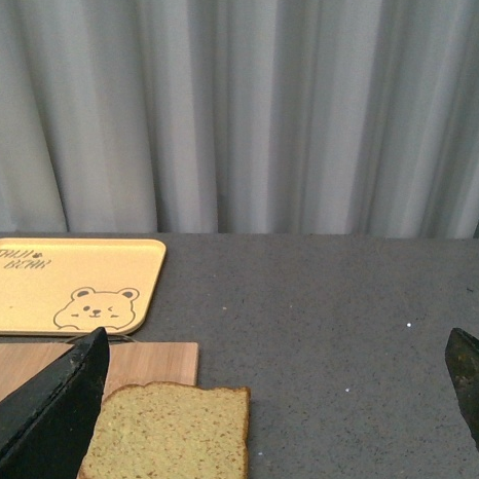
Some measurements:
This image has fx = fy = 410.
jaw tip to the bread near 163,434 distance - 307 mm.
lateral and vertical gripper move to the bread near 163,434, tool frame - 72 mm left, then 256 mm down.
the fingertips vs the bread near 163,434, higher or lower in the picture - Higher.
